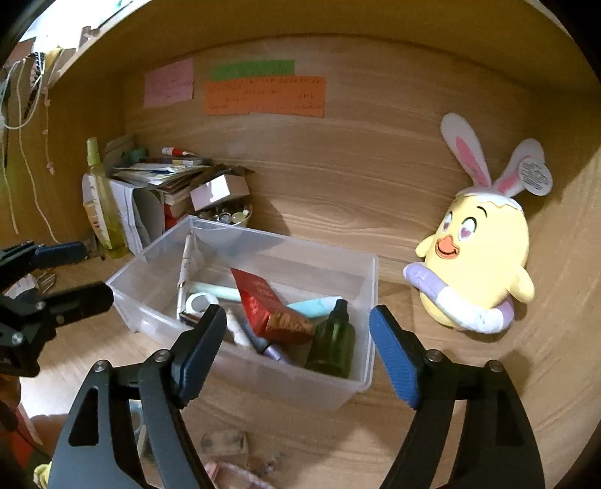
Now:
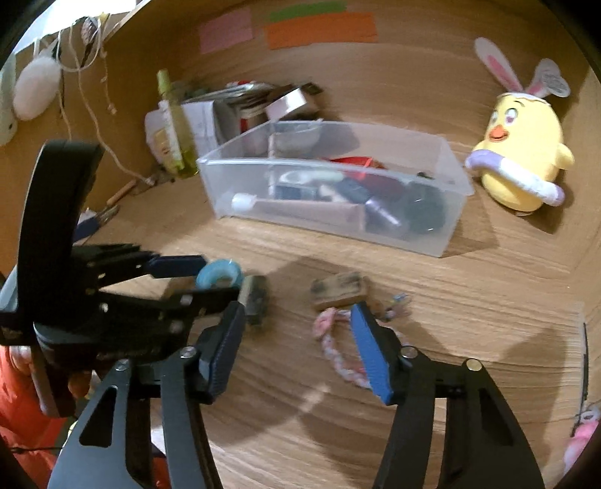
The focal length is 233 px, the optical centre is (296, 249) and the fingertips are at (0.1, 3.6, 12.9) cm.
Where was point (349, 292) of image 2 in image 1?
[232, 450]
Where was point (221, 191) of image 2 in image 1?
[132, 309]
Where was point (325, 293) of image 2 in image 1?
[212, 448]
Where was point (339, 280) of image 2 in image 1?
[225, 438]
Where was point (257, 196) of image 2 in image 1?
[164, 321]
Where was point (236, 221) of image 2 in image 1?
[147, 341]
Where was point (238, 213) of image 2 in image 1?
[148, 334]
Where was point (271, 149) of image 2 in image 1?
[185, 257]
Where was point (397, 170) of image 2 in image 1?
[315, 292]
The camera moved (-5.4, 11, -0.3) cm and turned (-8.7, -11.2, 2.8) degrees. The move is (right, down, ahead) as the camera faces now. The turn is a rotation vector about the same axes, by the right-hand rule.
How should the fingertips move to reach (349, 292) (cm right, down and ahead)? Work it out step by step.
In image 1: (232, 450)
Lens distortion: too large to triangulate
Estimated depth ≈ 16.1 cm
Right of the camera ≈ 3.8 cm
Down from the camera ≈ 3.1 cm
Offset = (right, down, depth) − fingertips = (3.8, 3.1, 16.1) − (0.1, 3.6, 12.9) = (3.7, -0.5, 3.2) cm
Between the fingers? no
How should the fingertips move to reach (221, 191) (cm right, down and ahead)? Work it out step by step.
In image 1: (132, 309)
Lens distortion: too large to triangulate
Estimated depth ≈ 24.2 cm
Right of the camera ≈ -8.2 cm
Down from the camera ≈ -6.5 cm
Offset = (right, down, depth) − fingertips = (-8.2, -6.5, 24.2) − (0.1, 3.6, 12.9) = (-8.3, -10.1, 11.3) cm
Between the fingers? no
